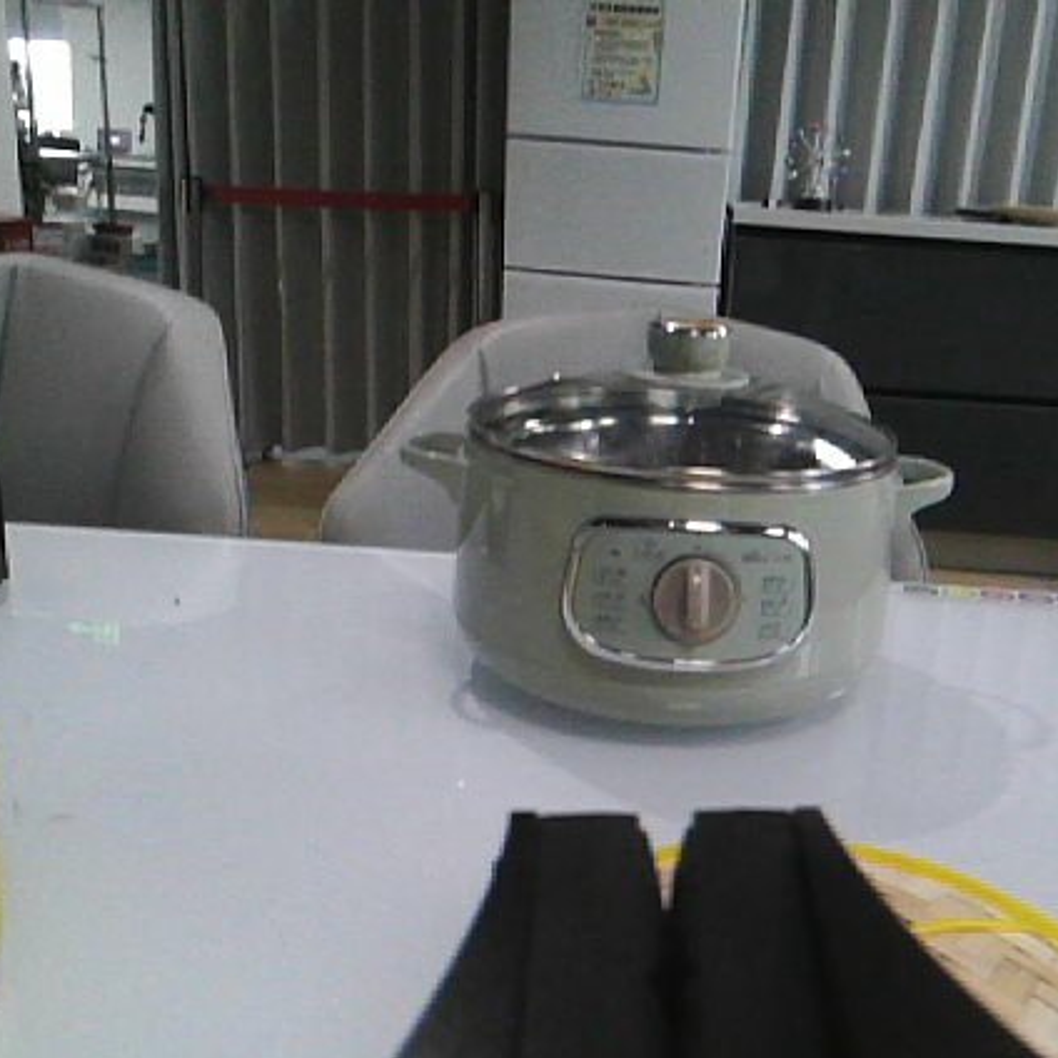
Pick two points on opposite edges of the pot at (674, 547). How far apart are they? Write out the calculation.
True span ≈ 18.2 cm
Opposite edges: (660, 721), (682, 385)
Apparent span = √((682 − 660)² + (721 − 385)²) = 337 px
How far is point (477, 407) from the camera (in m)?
0.709
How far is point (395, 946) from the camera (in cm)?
45.9
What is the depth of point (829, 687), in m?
0.643
